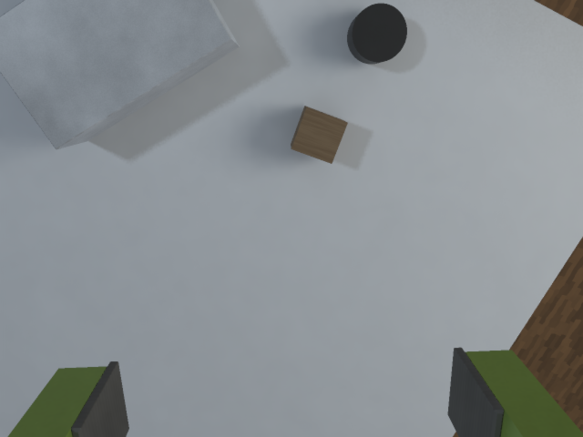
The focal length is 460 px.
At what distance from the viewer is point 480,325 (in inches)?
18.45

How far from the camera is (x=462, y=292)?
1.504 feet

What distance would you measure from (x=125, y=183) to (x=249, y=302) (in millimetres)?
164

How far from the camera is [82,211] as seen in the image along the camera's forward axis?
429mm

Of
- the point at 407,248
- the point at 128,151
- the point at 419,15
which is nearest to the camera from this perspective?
the point at 419,15

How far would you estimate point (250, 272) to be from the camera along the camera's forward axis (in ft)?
1.472

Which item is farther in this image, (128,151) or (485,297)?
(485,297)

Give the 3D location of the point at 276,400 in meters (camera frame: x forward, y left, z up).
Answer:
(0.489, 0.016, -0.193)

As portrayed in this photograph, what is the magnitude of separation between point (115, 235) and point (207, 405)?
0.206 meters

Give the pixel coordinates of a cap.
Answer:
(377, 34)

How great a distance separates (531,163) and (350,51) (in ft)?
0.646

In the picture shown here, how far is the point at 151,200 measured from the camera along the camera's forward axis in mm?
427

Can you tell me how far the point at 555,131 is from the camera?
41.7 centimetres

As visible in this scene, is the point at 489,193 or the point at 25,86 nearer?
the point at 25,86

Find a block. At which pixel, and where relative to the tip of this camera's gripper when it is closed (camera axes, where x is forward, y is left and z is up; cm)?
[318,135], offset (28.2, -2.3, 10.4)

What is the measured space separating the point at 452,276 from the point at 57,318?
0.394 m

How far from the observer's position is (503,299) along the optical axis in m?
0.461

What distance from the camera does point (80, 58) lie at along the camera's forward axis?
33.5 cm

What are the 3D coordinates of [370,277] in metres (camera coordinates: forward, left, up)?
(0.452, -0.078, -0.058)
